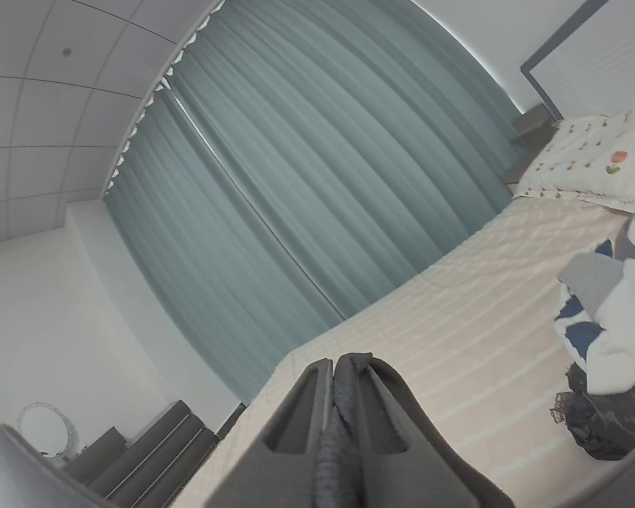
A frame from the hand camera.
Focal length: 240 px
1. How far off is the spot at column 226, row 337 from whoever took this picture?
Roughly 2.116m
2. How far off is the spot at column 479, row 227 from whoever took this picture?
Roughly 1.237m
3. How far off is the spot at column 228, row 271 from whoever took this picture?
Roughly 1.891m
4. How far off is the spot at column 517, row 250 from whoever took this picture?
Roughly 0.600m
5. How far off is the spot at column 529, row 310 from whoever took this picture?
Roughly 0.408m
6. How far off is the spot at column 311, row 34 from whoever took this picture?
Roughly 1.216m
